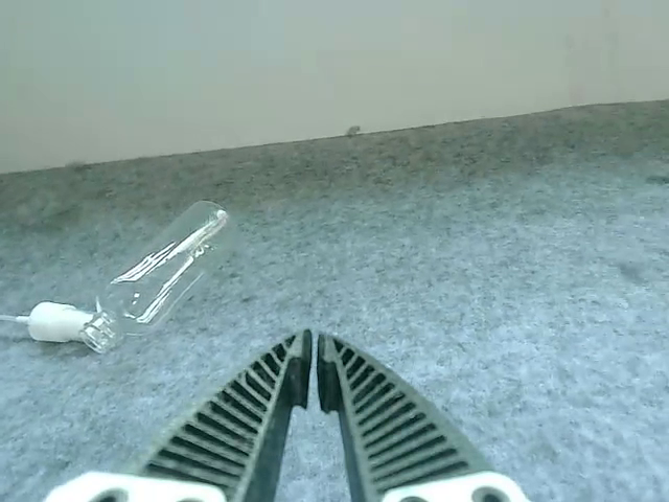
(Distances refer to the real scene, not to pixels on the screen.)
Measure point (260,98) to point (203,21), straight line. Tell me briefly.
Somewhere around 3.0 inches.
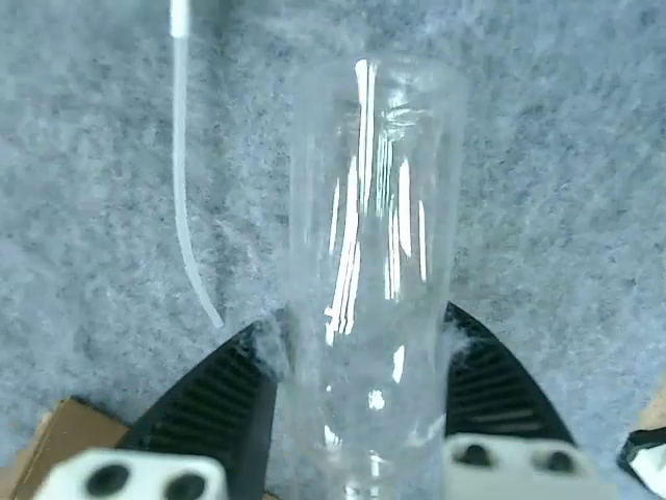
Measure point (636,159) to point (57,402), straight line. Tell me briefly.
Somewhere around 8.4 inches.
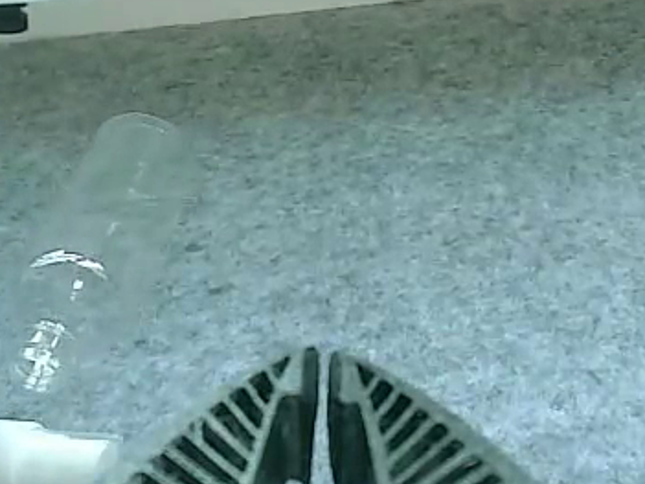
Measure point (638,334) to point (394,256), straight line. Tell me briefly.
Somewhere around 3.4 inches.
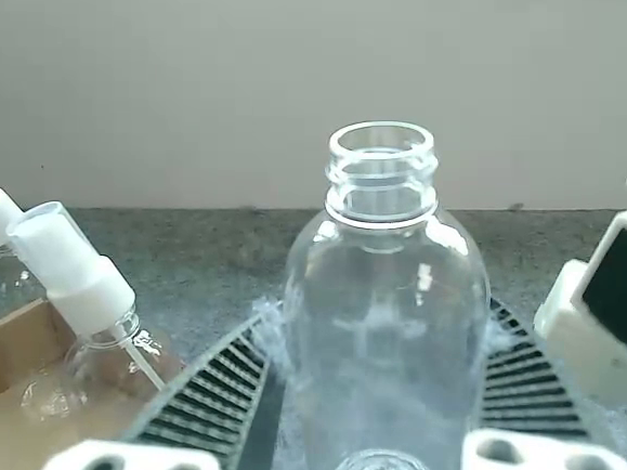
Measure point (0,89) to point (213,170), straight line. Tell me briefly.
Somewhere around 7.3 inches.
